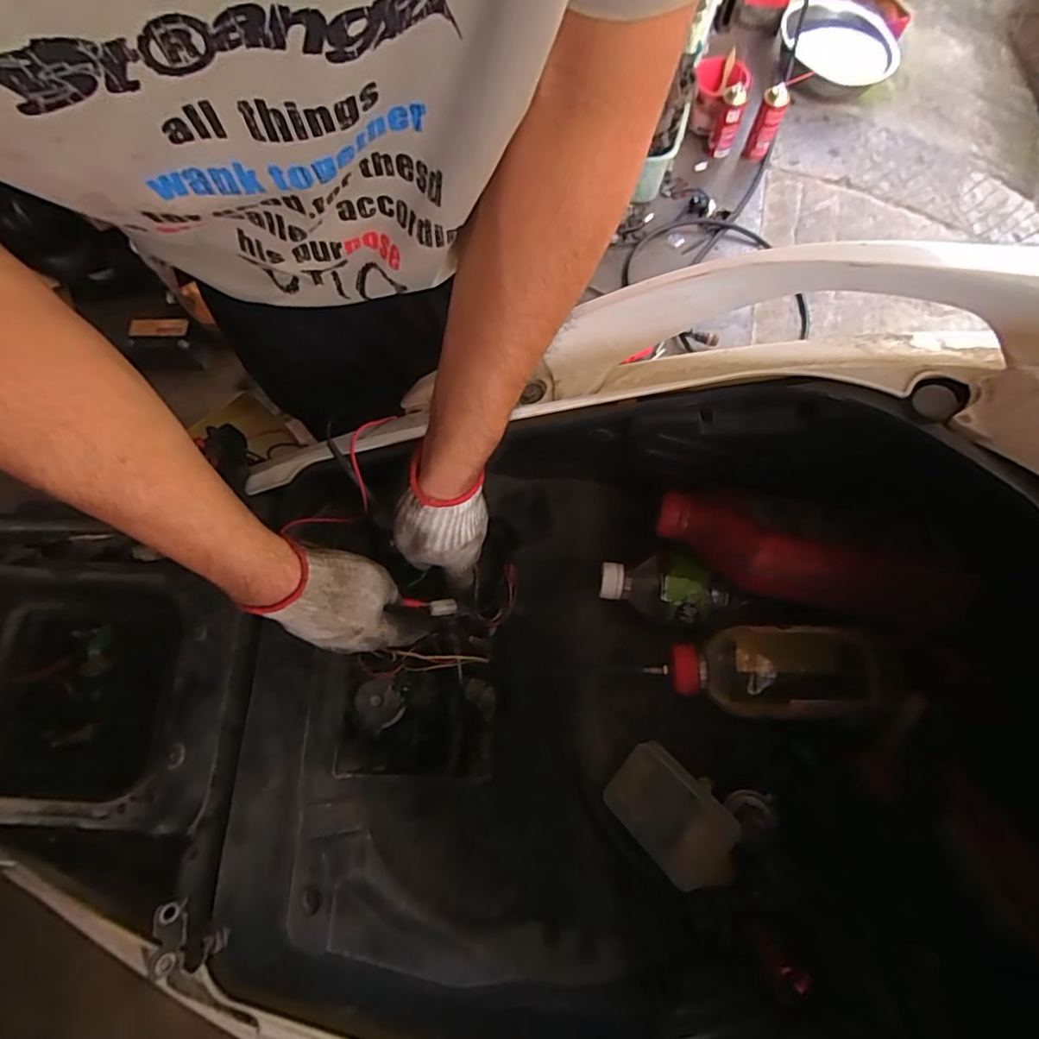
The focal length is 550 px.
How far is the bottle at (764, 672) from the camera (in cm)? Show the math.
Edge pixels: (669, 672), (881, 672)
Real size ≈ 16.9 cm
Size in the image = 881 - 669 = 212 px
Distance = focal length · real size / size in the image = 550 · 16.9 / 212 = 43.8 cm
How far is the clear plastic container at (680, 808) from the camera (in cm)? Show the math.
Edge pixels: (622, 763), (730, 879)
Real size ≈ 12.7 cm
Size in the image = √((730 - 622)² + (879 - 763)²) = 158 px
Distance = focal length · real size / size in the image = 550 · 12.7 / 158 = 44.2 cm
